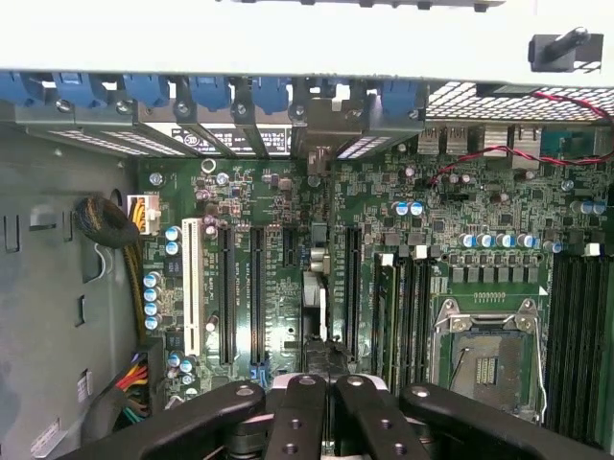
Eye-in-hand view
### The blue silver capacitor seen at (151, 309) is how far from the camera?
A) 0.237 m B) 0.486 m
A

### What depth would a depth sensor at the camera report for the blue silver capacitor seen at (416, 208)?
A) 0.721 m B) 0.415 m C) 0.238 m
C

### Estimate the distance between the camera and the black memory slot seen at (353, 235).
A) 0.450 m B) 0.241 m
B

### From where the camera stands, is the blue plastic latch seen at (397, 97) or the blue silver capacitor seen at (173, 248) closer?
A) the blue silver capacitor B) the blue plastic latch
B

